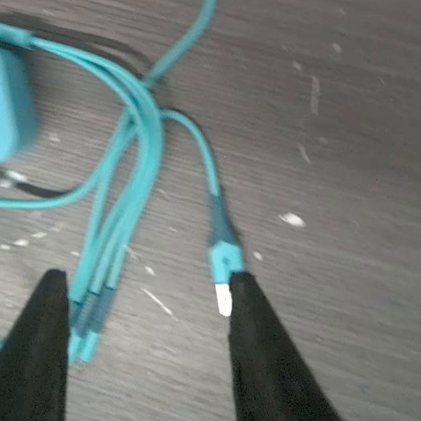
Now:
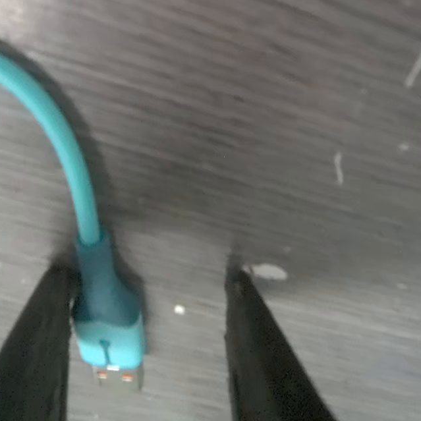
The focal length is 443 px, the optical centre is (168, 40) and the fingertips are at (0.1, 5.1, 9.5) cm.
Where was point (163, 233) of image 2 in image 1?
[244, 199]
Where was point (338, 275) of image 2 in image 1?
[324, 218]
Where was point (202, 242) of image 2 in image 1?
[261, 202]
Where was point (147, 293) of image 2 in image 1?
[241, 240]
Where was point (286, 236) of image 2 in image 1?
[295, 194]
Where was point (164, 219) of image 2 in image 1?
[244, 190]
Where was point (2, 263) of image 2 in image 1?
[176, 229]
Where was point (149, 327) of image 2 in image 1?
[245, 260]
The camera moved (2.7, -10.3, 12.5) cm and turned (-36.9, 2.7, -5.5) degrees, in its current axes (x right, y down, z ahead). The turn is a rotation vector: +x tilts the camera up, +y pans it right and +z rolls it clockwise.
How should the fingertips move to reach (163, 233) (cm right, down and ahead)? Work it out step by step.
In image 1: (244, 199)
Lens distortion: small
Corrected for the turn = (244, 199) rotated by (36.9, -2.7, 5.5) degrees = (220, -91)
Disparity in y = -91 - 233 = -324 px
Pixels from centre = -91 - 40 = -131 px
Depth = (focal length * move down - pixels from centre * move ahead) / disparity = (443 * (-10.3) - (-131) * 12.5) / (-324) = (-4562.9 - (-1637.5)) / (-324) = -2925.4 / (-324) = 9.0 cm
Right of the camera: about -0.1 cm
Down from the camera: about 3.7 cm
Offset = (right, down, depth) - fingertips = (-0.1, 3.7, 9.0) - (0.1, 5.1, 9.5) = (-0.2, -1.4, -0.5) cm
Would closing now pinch that exact spot? maybe
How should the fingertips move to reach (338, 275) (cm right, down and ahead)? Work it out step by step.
In image 1: (324, 218)
Lens distortion: small
Corrected for the turn = (324, 218) rotated by (36.9, -2.7, 5.5) degrees = (291, -66)
Disparity in y = -66 - 275 = -341 px
Pixels from centre = -66 - 40 = -106 px
Depth = (focal length * move down - pixels from centre * move ahead) / disparity = (443 * (-10.3) - (-106) * 12.5) / (-341) = (-4562.9 - (-1325)) / (-341) = -3237.9 / (-341) = 9.5 cm
Right of the camera: about 3.7 cm
Down from the camera: about 4.7 cm
Offset = (right, down, depth) - fingertips = (3.7, 4.7, 9.5) - (0.1, 5.1, 9.5) = (3.6, -0.4, 0.0) cm
Would closing now pinch that exact spot? maybe
